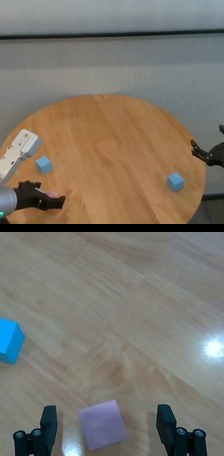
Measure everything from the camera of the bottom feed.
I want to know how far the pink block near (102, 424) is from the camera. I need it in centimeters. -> Approximately 18.7 centimeters
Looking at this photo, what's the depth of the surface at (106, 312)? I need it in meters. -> Approximately 0.260 meters
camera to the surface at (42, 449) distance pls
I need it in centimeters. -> Approximately 13.0 centimeters
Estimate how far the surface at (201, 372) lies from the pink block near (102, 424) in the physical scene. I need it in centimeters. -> Approximately 11.1 centimeters
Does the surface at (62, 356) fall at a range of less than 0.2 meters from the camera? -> No
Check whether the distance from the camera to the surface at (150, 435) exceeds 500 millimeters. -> No
